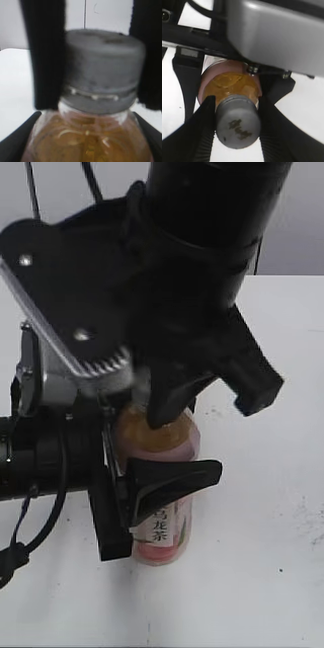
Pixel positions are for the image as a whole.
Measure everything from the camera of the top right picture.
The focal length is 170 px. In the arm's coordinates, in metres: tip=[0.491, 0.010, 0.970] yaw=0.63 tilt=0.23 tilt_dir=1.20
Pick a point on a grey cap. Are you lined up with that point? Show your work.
Grey cap: pixel (238, 121)
Going straight down, the gripper lands at: (238, 109)
Offset right in the image ≈ -0.005 m
Offset up in the image ≈ 0.004 m
Image right, in the arm's axes = (cos(yaw), sin(yaw)) = (cos(0.63), sin(0.63)) = (0.808, 0.589)
Image up, in the arm's axes = (-sin(yaw), cos(yaw)) = (-0.589, 0.808)
Move = offset right × image right + offset up × image up = -0.005 × (0.808, 0.589) + 0.004 × (-0.589, 0.808) = (-0.006, 0.000) m
Goal = tip + move = (0.491, 0.010) + (-0.006, 0.000) = (0.485, 0.010) m
Distance to move = √((-0.006)² + 0.000²) = 0.006 m
Lined up (within 0.02 m)? 0.006 < 0.02, so yes
